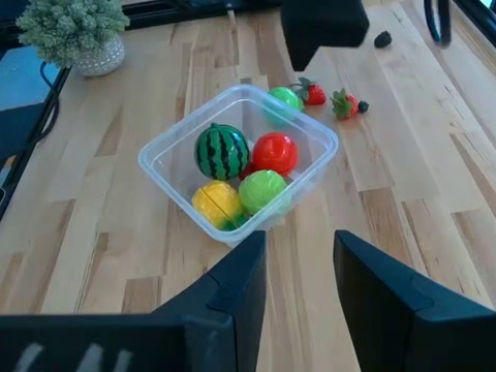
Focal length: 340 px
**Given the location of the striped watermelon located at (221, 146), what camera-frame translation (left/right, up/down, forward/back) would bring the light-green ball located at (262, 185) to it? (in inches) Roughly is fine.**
2 in left, 2 in up, 1 in forward.

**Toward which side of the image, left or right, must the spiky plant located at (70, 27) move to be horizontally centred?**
Right.

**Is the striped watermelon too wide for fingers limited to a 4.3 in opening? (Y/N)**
N.

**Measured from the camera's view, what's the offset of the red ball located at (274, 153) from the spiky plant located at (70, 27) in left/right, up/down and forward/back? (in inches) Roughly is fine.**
12 in right, 8 in down, 5 in back.

